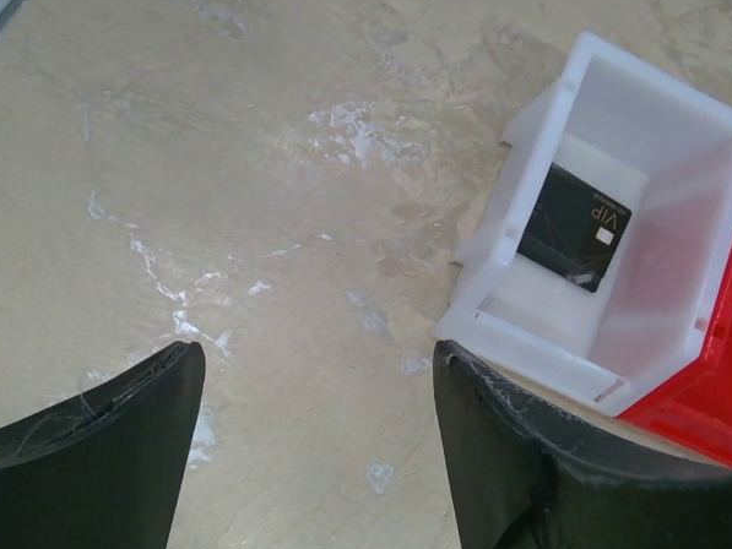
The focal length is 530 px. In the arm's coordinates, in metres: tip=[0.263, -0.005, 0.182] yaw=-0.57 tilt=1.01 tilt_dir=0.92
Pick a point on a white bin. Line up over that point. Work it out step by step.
White bin: pixel (661, 130)
Where the gripper would land: (292, 355)
Gap right in the image ≈ 0.218 m
Gap up in the image ≈ 0.134 m
Image right, in the arm's axes = (cos(yaw), sin(yaw)) = (cos(-0.57), sin(-0.57)) = (0.842, -0.540)
Image up, in the arm's axes = (-sin(yaw), cos(yaw)) = (0.540, 0.842)
Move = gap right * image right + gap up * image up = 0.218 * (0.842, -0.540) + 0.134 * (0.540, 0.842) = (0.256, -0.005) m
New position = tip + move = (0.263, -0.005) + (0.256, -0.005) = (0.519, -0.010) m
Distance to move = sqrt(0.256^2 + (-0.005)^2) = 0.256 m
Already lined up (within 0.02 m)? 0.256 >= 0.02, so no
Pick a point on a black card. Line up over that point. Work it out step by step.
Black card: pixel (574, 226)
Where the gripper would land: (292, 355)
Gap right in the image ≈ 0.183 m
Gap up in the image ≈ 0.084 m
Image right, in the arm's axes = (cos(yaw), sin(yaw)) = (cos(-0.57), sin(-0.57)) = (0.842, -0.540)
Image up, in the arm's axes = (-sin(yaw), cos(yaw)) = (0.540, 0.842)
Move = gap right * image right + gap up * image up = 0.183 * (0.842, -0.540) + 0.084 * (0.540, 0.842) = (0.199, -0.028) m
New position = tip + move = (0.263, -0.005) + (0.199, -0.028) = (0.462, -0.033) m
Distance to move = sqrt(0.199^2 + (-0.028)^2) = 0.201 m
Already lined up (within 0.02 m)? 0.201 >= 0.02, so no
